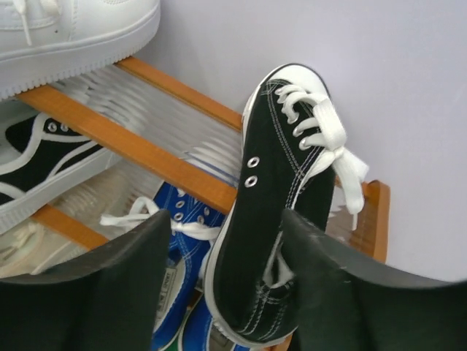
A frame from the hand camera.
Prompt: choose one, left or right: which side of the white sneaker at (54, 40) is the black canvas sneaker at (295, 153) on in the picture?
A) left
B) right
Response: B

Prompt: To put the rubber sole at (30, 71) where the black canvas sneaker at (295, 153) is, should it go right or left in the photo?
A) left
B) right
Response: B

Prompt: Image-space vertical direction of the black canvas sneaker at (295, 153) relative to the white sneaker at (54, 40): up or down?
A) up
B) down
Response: B

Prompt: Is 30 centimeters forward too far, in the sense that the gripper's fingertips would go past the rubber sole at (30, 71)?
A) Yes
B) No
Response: A

